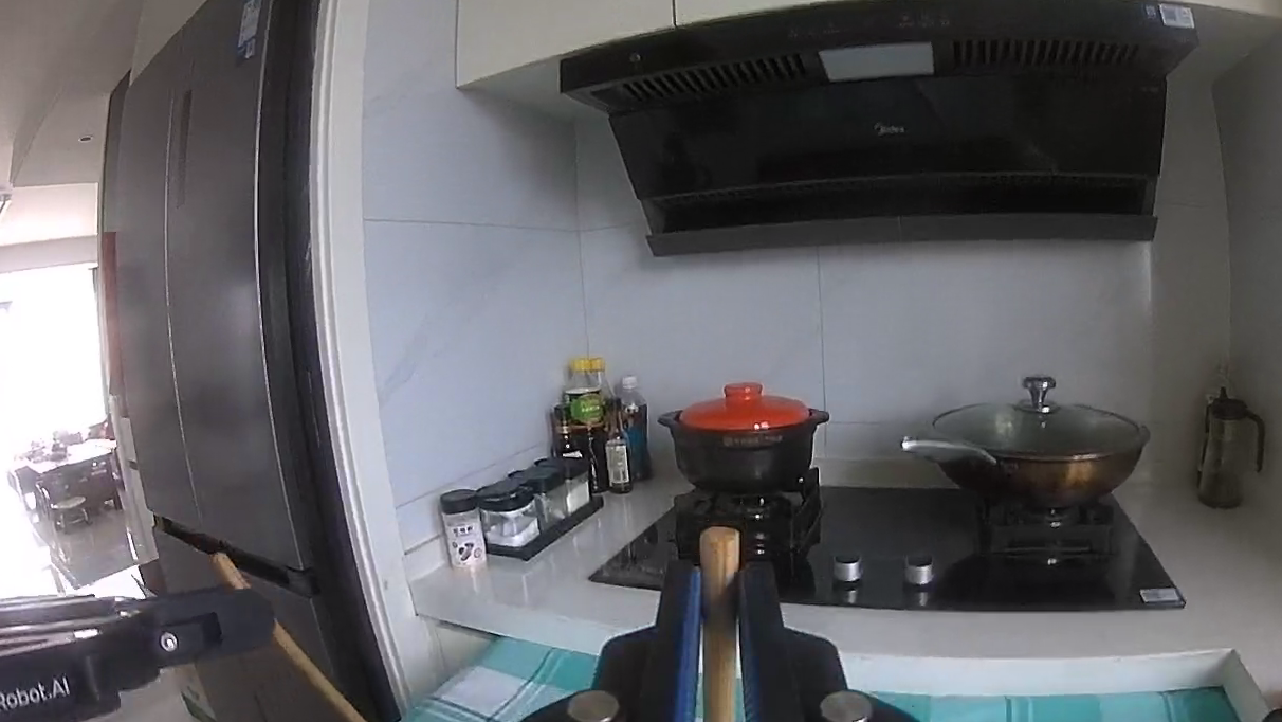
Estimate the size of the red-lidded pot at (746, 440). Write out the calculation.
Actual size ≈ 20.0 cm
Edges: (673, 438), (812, 438)
Apparent size = 812 - 673 = 139 px
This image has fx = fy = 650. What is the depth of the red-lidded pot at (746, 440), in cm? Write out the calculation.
Distance from the camera = focal length * actual size / apparent size = 650 * 20.0 / 139 = 93.5 cm
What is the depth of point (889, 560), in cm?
82.7
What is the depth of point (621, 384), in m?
1.244
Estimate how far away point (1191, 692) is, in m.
0.502
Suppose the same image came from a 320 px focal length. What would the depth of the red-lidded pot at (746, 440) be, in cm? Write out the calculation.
Distance from the camera = focal length * actual size / apparent size = 320 * 20.0 / 139 = 46.0 cm
